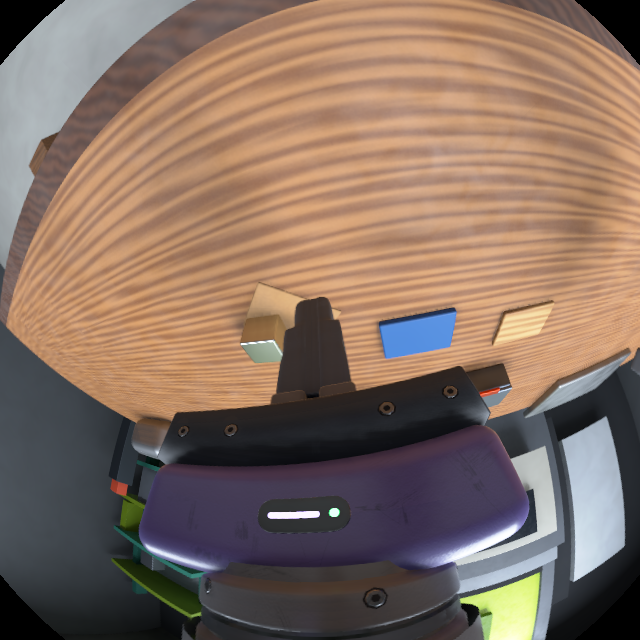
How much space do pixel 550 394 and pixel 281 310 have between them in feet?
2.736

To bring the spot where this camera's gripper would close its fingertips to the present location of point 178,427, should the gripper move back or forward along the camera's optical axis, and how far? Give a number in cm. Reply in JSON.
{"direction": "back", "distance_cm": 8.9}

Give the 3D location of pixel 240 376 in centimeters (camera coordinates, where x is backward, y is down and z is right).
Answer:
(-42.2, 10.2, -14.4)

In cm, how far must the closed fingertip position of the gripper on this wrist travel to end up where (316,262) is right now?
9.7

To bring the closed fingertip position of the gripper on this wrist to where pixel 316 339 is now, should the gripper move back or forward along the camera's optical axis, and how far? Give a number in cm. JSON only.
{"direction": "back", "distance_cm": 4.4}

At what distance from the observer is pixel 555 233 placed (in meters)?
0.174

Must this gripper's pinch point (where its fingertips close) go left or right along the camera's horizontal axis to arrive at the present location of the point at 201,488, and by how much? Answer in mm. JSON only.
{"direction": "left", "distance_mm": 27}

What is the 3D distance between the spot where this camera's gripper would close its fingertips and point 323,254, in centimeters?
9.5

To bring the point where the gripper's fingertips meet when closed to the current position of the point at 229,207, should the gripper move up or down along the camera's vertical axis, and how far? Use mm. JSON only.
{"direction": "up", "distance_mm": 96}

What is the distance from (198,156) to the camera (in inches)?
5.89

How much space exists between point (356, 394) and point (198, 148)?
8.03 inches

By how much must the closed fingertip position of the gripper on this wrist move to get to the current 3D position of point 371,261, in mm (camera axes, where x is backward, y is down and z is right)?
(-77, -55, 52)

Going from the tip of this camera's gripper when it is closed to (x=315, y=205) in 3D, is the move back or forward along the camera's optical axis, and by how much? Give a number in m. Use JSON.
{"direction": "forward", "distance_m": 0.035}

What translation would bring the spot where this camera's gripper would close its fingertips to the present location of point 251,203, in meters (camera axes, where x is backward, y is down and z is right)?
(-0.032, -0.097, -0.056)

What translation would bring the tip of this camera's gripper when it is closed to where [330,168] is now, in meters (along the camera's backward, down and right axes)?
(-0.010, -0.114, 0.010)

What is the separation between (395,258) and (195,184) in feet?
0.641

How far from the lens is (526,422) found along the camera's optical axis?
4.825ft

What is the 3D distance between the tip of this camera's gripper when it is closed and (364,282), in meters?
0.115

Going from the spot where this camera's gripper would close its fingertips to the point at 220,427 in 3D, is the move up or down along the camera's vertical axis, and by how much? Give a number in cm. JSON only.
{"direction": "down", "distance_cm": 3.3}

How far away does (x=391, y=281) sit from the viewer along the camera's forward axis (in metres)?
0.248
